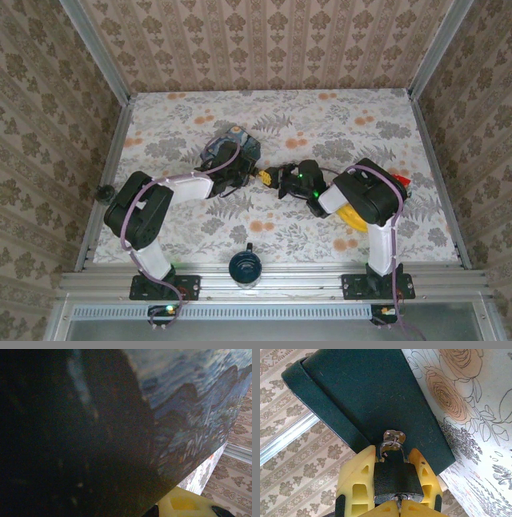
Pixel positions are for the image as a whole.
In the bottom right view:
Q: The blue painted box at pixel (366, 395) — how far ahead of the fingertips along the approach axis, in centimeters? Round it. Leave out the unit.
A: 6
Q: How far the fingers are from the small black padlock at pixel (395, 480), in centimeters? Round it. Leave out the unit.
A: 2
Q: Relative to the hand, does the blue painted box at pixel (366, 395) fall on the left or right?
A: left
